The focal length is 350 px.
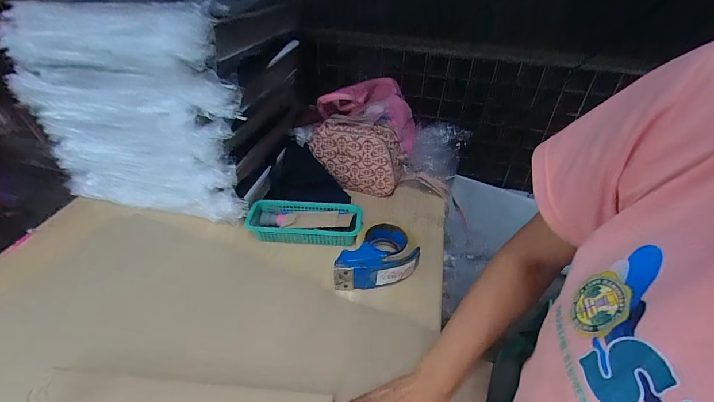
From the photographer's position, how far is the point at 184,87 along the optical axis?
0.559m

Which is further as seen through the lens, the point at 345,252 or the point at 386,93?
the point at 386,93

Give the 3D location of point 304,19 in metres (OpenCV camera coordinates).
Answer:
(-0.124, -0.431, 0.838)

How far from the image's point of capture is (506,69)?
927 mm

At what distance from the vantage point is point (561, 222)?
30.6 centimetres

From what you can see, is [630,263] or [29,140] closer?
[630,263]

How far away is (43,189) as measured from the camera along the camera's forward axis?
5.140 feet

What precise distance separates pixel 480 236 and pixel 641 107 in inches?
27.78

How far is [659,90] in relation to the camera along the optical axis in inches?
8.59

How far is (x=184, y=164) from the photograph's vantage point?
0.665 m

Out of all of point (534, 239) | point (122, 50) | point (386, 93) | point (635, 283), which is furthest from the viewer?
point (386, 93)

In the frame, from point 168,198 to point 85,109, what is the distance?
21.9 cm

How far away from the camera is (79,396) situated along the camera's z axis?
0.445 m

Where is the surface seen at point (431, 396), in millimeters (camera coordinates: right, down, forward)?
(94, 246, 443)

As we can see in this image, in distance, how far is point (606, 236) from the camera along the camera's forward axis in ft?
0.742

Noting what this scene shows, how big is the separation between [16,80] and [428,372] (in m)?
0.872

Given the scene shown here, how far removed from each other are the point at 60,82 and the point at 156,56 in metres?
0.240

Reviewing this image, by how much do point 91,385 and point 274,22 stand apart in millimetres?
787

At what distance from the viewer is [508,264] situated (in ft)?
1.368

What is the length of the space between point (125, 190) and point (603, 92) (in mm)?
1206

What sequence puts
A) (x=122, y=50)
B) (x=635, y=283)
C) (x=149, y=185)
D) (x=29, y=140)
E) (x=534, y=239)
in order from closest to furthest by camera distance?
(x=635, y=283) < (x=534, y=239) < (x=122, y=50) < (x=149, y=185) < (x=29, y=140)

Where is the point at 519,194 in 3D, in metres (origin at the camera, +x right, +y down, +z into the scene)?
(0.508, -0.021, 1.094)

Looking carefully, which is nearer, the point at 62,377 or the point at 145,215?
the point at 62,377
